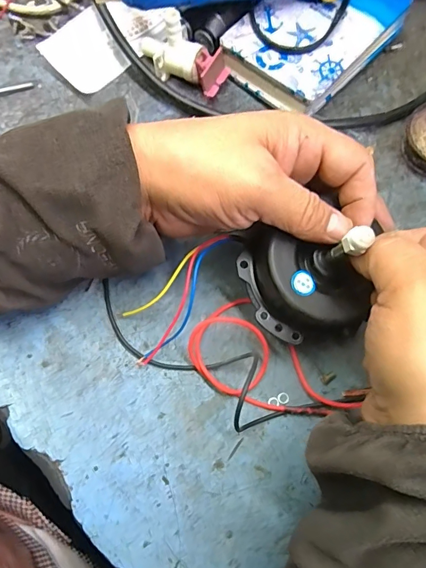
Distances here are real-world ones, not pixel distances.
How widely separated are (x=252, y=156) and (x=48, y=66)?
259 mm

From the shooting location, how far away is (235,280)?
31.2 cm

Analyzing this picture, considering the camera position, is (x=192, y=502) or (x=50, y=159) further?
(x=192, y=502)

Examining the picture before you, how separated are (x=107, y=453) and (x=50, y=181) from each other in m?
0.170

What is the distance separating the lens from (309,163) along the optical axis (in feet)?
0.793

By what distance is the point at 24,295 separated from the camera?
25.8 cm

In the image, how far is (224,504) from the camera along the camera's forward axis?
25.0cm

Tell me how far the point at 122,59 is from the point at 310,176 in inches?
9.09

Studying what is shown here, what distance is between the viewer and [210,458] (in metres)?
0.261

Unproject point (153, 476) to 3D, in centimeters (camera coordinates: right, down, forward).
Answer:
(-4.0, 12.8, 25.2)

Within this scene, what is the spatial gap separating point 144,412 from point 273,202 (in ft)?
0.520

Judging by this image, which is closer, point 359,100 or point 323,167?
point 323,167

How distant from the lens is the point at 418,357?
0.168m

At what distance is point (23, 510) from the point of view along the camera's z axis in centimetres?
42.2

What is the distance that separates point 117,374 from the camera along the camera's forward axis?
27.7 centimetres

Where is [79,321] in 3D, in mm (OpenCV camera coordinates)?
(-98, 29, 289)

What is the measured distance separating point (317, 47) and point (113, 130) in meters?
0.225

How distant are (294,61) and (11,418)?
0.346 meters

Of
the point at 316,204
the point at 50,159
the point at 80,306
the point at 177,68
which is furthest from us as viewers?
the point at 177,68

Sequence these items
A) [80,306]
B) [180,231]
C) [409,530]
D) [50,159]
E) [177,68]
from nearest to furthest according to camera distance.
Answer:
[409,530] < [50,159] < [180,231] < [80,306] < [177,68]

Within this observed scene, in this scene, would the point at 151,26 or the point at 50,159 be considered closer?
the point at 50,159

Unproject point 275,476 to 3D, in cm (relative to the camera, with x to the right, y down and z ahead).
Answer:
(4.1, 13.1, 26.0)

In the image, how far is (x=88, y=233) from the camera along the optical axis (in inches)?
9.11
